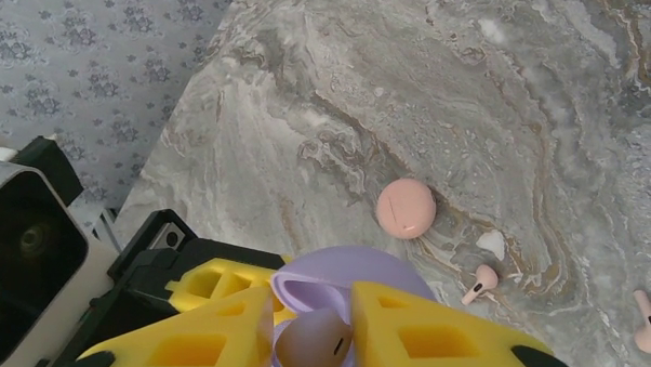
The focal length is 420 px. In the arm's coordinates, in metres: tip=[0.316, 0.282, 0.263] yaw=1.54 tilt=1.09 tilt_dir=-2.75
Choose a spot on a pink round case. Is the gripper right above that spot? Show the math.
Pink round case: at (404, 206)
Going straight down, the gripper lands at: (316, 304)
Gap right in the picture ≈ -0.080 m, after correcting for the viewing angle (in raw pixels, the point is right of the landing spot)
Gap up in the picture ≈ 0.104 m
Picture right, in the arm's axes = (cos(yaw), sin(yaw)) = (cos(1.54), sin(1.54)) = (0.031, 1.000)
Picture up, in the arm's axes = (-sin(yaw), cos(yaw)) = (-1.000, 0.031)
Move = gap right × picture right + gap up × picture up = -0.080 × (0.031, 1.000) + 0.104 × (-1.000, 0.031) = (-0.106, -0.077) m
New position = tip + move = (0.316, 0.282) + (-0.106, -0.077) = (0.210, 0.205) m
Length of the move = √((-0.106)² + (-0.077)²) = 0.131 m
Lined up (within 0.02 m)? 0.131 ≥ 0.02, so no
